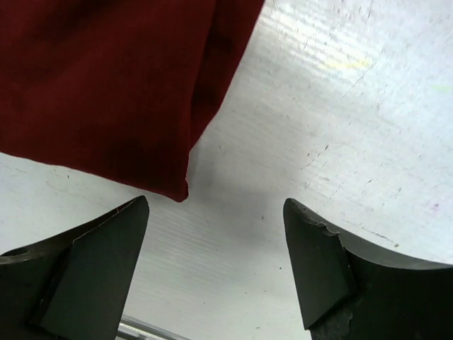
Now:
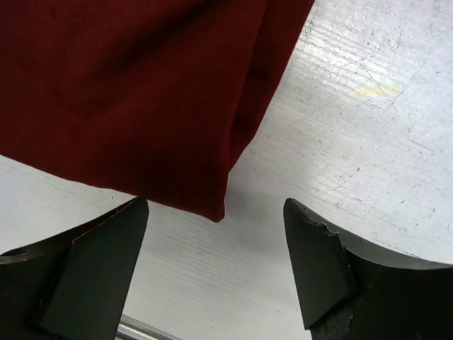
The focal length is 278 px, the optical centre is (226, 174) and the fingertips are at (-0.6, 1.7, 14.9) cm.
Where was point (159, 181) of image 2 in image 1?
[117, 158]
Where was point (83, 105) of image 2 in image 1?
[27, 71]
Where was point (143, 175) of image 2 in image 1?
[98, 151]
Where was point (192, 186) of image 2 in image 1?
[152, 164]
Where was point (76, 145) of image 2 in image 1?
[22, 117]
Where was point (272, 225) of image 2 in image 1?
[240, 206]
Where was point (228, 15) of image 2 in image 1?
out of view
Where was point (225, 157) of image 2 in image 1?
[187, 133]
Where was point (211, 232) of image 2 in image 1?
[174, 213]
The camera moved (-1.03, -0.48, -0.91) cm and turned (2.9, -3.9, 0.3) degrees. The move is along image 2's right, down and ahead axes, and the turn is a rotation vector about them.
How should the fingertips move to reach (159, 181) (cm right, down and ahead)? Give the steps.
Same point in image 1: (117, 158)
Lens distortion: small
Corrected for the turn = (117, 158) rotated by (-2.9, 3.9, -0.3) degrees = (138, 173)
Shift in x = 138 − 159 = -21 px
Pixels from centre = 138 − 226 = -88 px
Depth = (focal length × move right − pixels from centre × move ahead) / shift = (278 × (-1.03) − (-88) × (-0.91)) / (-21) = (-286.34 − 80.08) / (-21) = -366.42 / (-21) = 17.4 cm
Right of the camera = (x − centre x) × depth / focal length = (159 − 226) × 17.4 / 278 = -4.2 cm
Down from the camera = (y − centre y) × depth / focal length = (181 − 174) × 17.4 / 278 = 0.4 cm
From the fingertips = (right, down, depth) − fingertips = (-4.2, 0.4, 17.4) − (-0.6, 1.7, 14.9) = (-3.6, -1.3, 2.5) cm
Between the fingers? no
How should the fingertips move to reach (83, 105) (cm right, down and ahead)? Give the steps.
Same point in image 1: (27, 71)
Lens distortion: small
Corrected for the turn = (27, 71) rotated by (-2.9, 3.9, -0.3) degrees = (57, 92)
Shift in x = 57 − 83 = -26 px
Pixels from centre = 57 − 226 = -169 px
Depth = (focal length × move right − pixels from centre × move ahead) / shift = (278 × (-1.03) − (-169) × (-0.91)) / (-26) = (-286.34 − 153.79) / (-26) = -440.13 / (-26) = 16.9 cm
Right of the camera = (x − centre x) × depth / focal length = (83 − 226) × 16.9 / 278 = -8.7 cm
Down from the camera = (y − centre y) × depth / focal length = (105 − 174) × 16.9 / 278 = -4.2 cm
From the fingertips = (right, down, depth) − fingertips = (-8.7, -4.2, 16.9) − (-0.6, 1.7, 14.9) = (-8.1, -5.9, 2.0) cm
Between the fingers? no
